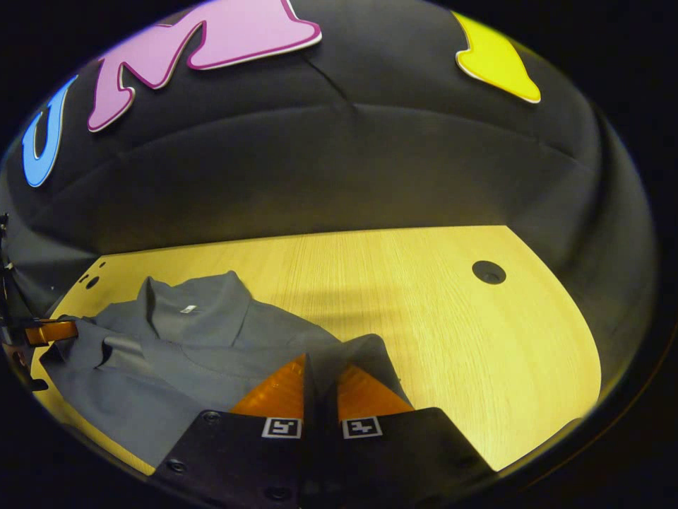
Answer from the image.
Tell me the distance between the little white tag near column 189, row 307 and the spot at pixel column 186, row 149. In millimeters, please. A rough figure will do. 247
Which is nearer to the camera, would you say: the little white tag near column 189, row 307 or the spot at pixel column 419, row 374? spot at pixel column 419, row 374
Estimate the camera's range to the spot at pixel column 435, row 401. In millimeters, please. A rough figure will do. 150
